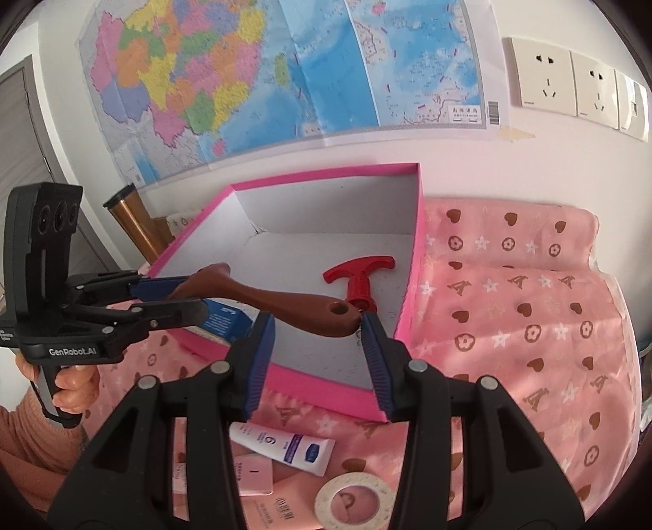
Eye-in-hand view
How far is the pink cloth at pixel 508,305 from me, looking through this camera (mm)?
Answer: Roughly 208mm from the viewpoint.
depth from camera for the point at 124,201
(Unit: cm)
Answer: 40.5cm or so.
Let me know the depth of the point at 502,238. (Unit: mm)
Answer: About 258mm from the camera.
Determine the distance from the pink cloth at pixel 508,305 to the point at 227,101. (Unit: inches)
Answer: ~18.4in
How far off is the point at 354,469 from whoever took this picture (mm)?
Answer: Estimated at 143mm.
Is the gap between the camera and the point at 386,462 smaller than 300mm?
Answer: Yes.
